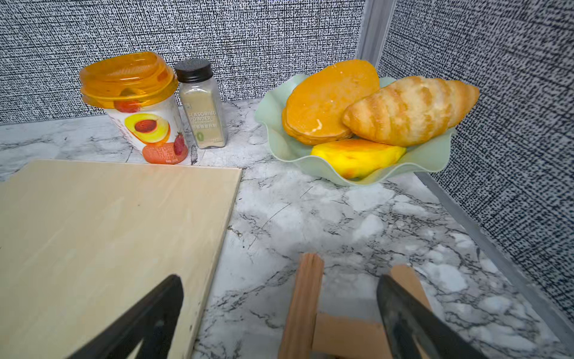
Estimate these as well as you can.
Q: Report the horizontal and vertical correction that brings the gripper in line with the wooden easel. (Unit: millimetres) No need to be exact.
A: right: 43, down: 57
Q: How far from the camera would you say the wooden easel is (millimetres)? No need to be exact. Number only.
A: 129
